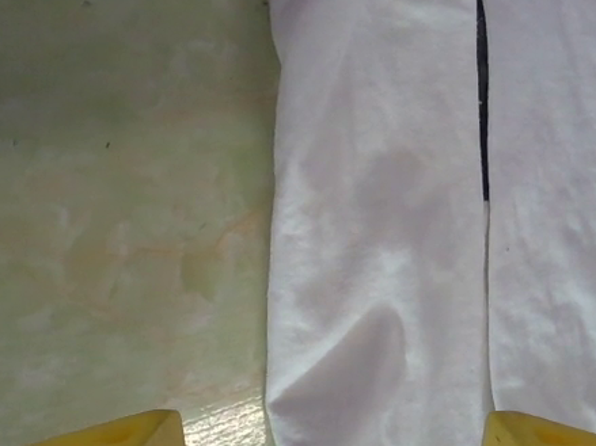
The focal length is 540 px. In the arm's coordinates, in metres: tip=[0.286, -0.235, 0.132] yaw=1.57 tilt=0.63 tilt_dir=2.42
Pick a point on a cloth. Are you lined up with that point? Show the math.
Cloth: pixel (384, 382)
Where the gripper would land if lowered straight down: (200, 300)
Error right in the image ≈ 0.082 m
Error up in the image ≈ -0.043 m
Image right, in the arm's axes = (cos(yaw), sin(yaw)) = (cos(1.57), sin(1.57)) = (0.001, 1.000)
Image up, in the arm's axes = (-sin(yaw), cos(yaw)) = (-1.000, 0.001)
Move = error right * image right + error up * image up = 0.082 * (0.001, 1.000) + (-0.043) * (-1.000, 0.001) = (0.043, 0.082) m
Target = tip + move = (0.286, -0.235) + (0.043, 0.082) = (0.329, -0.153) m
Distance to move = sqrt(0.043^2 + 0.082^2) = 0.093 m
Lined up (within 0.02 m)? 0.093 >= 0.02, so no
